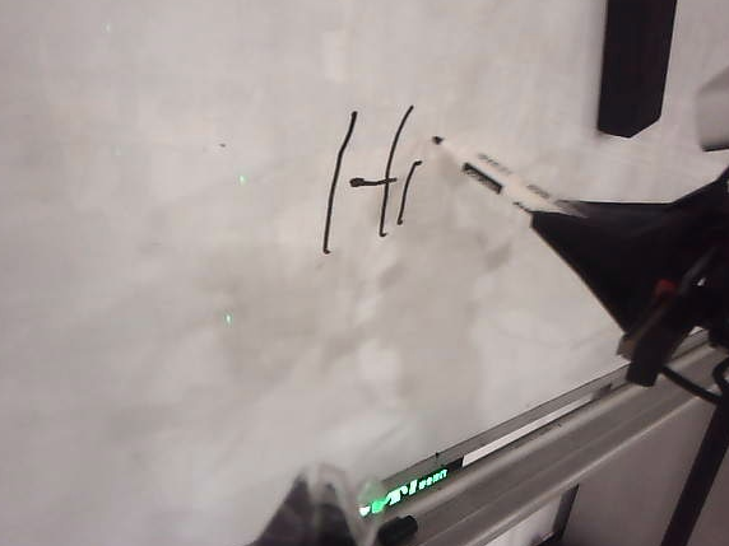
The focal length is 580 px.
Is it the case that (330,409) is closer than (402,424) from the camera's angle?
Yes

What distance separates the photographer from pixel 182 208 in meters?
0.282

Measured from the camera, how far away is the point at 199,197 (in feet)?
0.936

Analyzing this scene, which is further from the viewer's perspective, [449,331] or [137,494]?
[449,331]

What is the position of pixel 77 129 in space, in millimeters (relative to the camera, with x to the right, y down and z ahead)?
(-119, -59, 240)

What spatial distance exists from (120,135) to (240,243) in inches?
3.29

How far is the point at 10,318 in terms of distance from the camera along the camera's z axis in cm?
25.6

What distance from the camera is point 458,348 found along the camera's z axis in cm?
48.3

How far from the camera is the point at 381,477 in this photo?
1.623ft

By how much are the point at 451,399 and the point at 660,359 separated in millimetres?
302

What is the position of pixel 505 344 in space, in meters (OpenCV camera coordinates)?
(0.129, 0.065, 0.528)

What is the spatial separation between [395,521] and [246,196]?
0.329 metres

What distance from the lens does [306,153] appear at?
313 millimetres

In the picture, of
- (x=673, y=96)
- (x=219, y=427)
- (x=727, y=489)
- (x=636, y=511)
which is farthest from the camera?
(x=636, y=511)

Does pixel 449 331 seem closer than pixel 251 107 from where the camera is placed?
No

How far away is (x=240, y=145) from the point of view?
11.32 inches

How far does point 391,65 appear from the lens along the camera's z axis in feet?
1.063

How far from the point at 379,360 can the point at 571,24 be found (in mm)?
274

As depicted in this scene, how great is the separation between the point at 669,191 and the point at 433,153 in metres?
0.355

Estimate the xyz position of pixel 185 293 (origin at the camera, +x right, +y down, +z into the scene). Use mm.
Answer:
(-94, 11, 303)

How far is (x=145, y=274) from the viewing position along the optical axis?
285 millimetres

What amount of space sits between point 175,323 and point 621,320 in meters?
0.225

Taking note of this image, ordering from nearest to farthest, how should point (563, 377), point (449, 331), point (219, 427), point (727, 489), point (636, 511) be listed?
point (219, 427) → point (449, 331) → point (563, 377) → point (727, 489) → point (636, 511)
